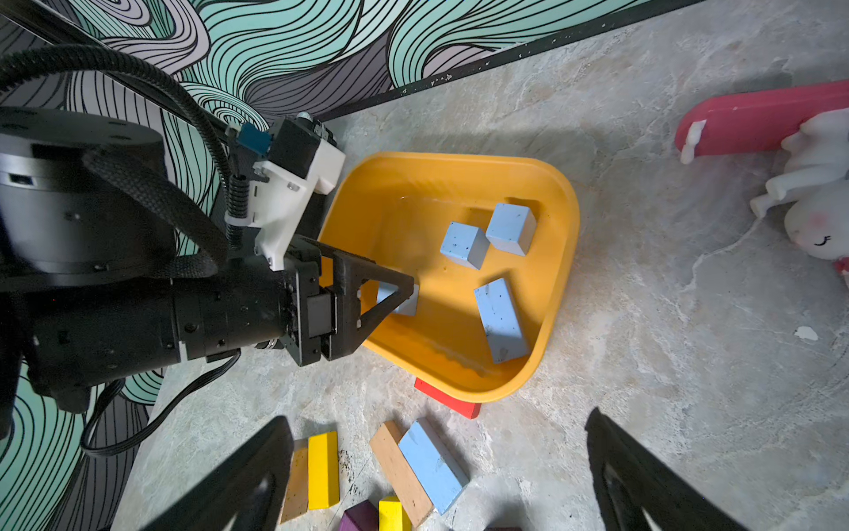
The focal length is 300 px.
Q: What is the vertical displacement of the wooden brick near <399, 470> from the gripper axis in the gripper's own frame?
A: Down: 17.4 centimetres.
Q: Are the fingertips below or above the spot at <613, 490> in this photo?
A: Above.
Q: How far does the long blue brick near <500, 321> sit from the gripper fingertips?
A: 15.6 centimetres.
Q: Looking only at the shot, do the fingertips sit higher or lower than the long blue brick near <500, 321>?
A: Lower.
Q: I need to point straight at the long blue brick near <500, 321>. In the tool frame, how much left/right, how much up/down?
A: Right: 5.4 centimetres and down: 6.0 centimetres.
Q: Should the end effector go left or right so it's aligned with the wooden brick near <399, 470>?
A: Left.
